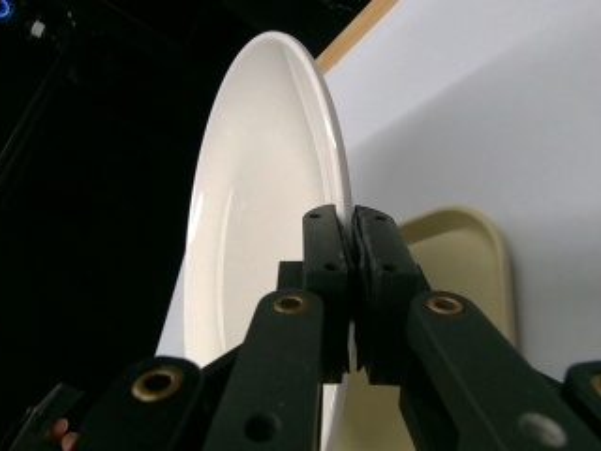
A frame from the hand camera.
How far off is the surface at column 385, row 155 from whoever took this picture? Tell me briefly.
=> Maybe 294 millimetres.
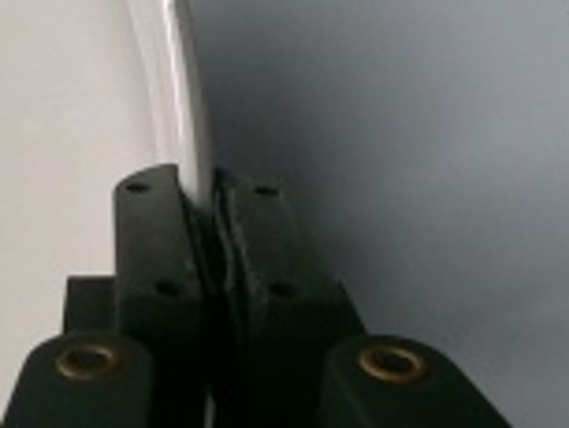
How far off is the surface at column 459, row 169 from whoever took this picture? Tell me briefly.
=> Maybe 138 millimetres.
